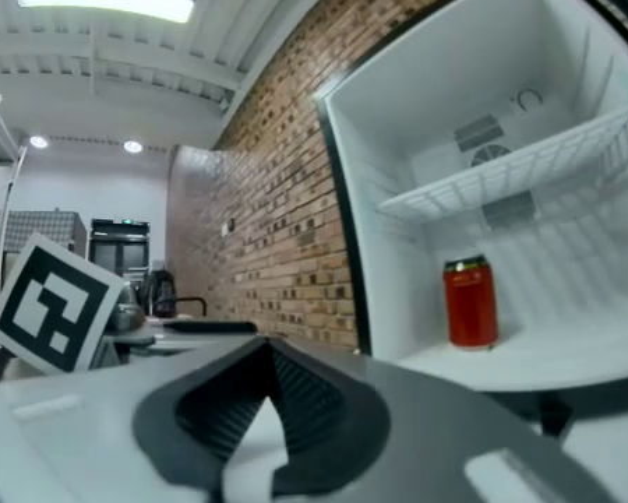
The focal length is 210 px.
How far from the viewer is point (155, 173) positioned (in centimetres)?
451.1

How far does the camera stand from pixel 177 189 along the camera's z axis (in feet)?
11.627

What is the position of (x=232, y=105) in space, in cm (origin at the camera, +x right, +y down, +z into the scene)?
(-68.9, -133.3, 156.0)

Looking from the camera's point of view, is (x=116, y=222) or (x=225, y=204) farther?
(x=116, y=222)

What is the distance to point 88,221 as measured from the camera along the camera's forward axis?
334.4cm

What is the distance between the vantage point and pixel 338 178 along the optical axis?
0.957ft

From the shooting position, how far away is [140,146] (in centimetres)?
413.6

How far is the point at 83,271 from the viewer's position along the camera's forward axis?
66 millimetres

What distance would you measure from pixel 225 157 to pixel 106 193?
16.080 ft

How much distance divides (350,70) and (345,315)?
72.5cm

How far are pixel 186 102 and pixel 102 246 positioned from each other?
15.518ft

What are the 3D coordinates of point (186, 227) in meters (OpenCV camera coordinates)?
(-1.961, -0.366, 2.856)

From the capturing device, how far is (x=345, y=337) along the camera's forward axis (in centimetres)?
77.7

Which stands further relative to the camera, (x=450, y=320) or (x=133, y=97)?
(x=133, y=97)

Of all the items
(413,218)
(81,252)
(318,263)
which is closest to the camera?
(413,218)

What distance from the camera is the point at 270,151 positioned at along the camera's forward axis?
3.736 ft

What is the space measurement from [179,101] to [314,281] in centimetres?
212.5

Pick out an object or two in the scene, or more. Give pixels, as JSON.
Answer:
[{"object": "can", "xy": [471, 302]}]
